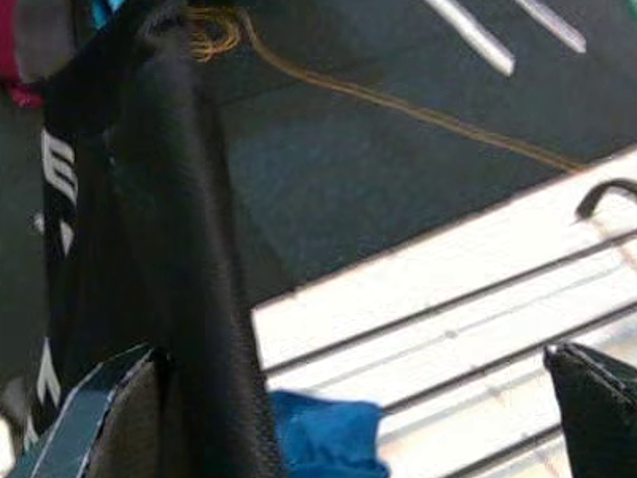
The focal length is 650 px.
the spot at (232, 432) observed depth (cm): 9.7
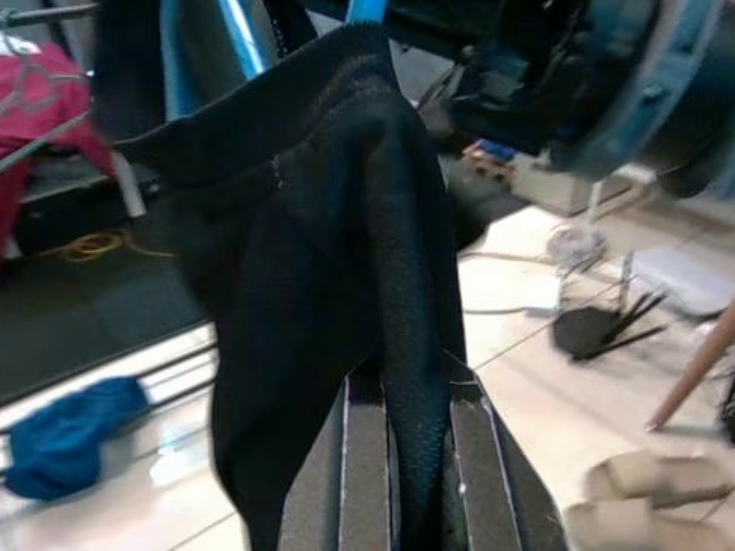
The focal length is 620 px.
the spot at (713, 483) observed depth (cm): 113.1
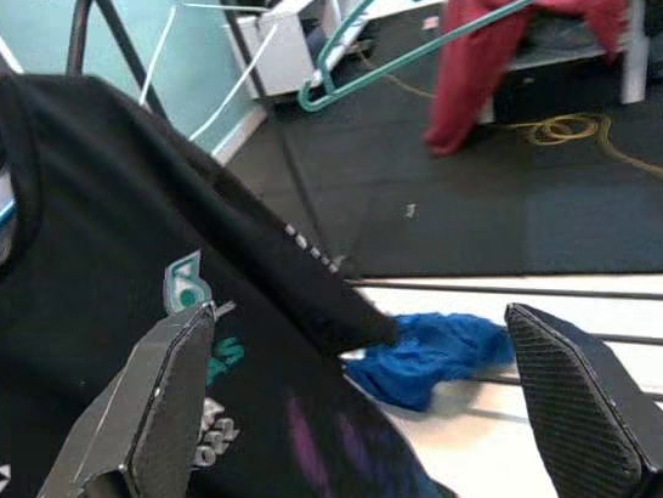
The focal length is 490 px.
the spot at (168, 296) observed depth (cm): 31.7
